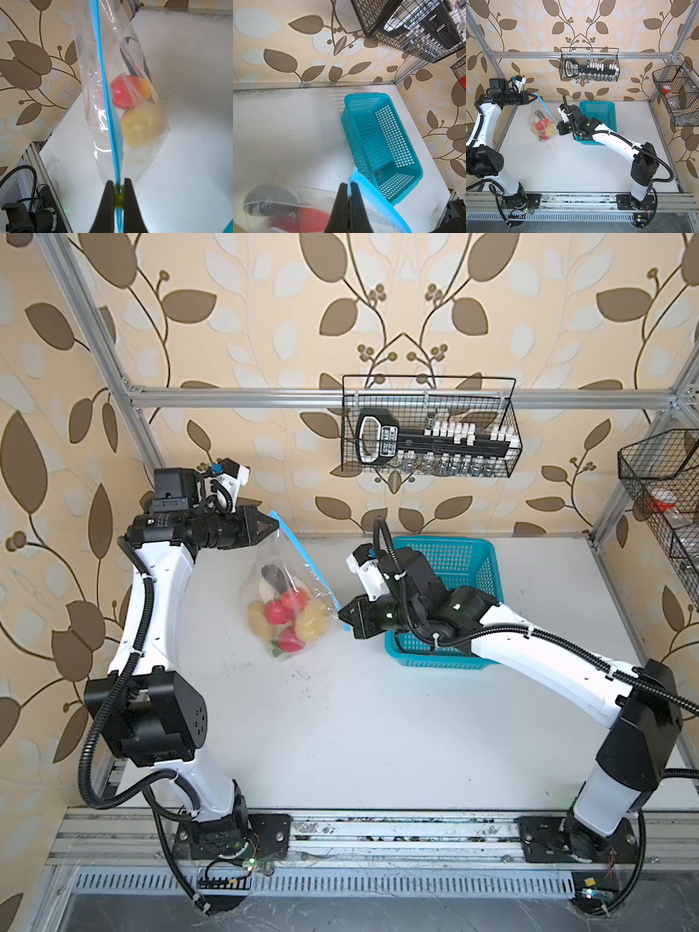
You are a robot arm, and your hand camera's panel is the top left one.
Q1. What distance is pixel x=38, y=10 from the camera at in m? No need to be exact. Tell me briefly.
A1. 0.39 m or so.

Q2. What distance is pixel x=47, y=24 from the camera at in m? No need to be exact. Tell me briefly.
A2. 0.42 m or so.

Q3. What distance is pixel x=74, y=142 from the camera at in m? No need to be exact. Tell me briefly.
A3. 0.47 m or so.

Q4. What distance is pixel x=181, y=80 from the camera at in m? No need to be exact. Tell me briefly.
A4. 0.36 m or so.

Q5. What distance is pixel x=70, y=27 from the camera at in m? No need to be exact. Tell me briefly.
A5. 0.47 m or so.

